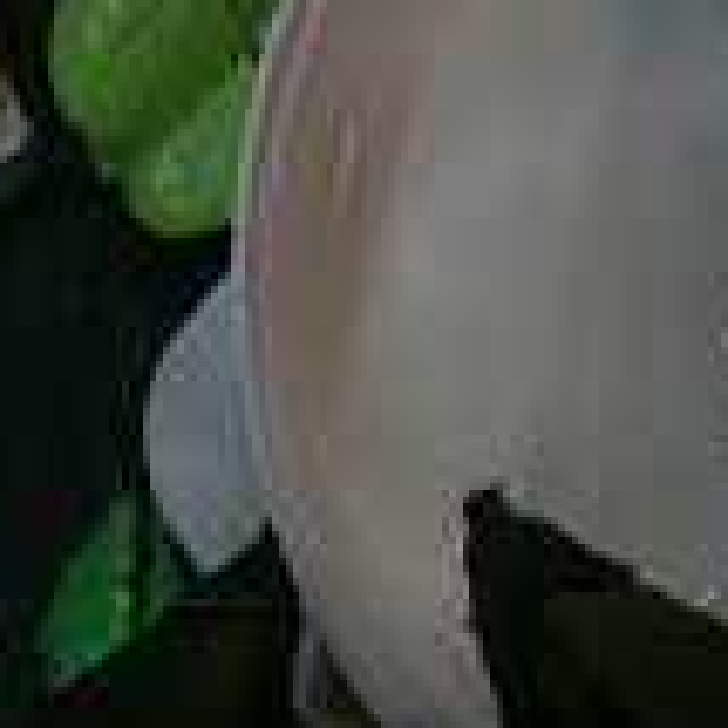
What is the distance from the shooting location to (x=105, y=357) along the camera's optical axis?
21.7cm

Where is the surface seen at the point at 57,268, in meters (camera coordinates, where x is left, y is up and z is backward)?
(0.062, 0.015, -0.216)

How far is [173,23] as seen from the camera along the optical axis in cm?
17.8

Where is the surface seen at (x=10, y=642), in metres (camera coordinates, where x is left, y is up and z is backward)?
(0.072, -0.043, -0.215)

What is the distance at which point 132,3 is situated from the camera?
0.18 metres

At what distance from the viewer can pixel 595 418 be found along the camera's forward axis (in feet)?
0.56

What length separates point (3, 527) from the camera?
215 millimetres

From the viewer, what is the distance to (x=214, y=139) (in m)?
0.19

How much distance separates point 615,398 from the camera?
171mm

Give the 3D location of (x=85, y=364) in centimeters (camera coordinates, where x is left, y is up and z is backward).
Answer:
(5.7, 0.0, -21.6)

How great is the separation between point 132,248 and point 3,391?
0.112 ft

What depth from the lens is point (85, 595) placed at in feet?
0.64

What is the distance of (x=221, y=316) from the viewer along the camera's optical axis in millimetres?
188
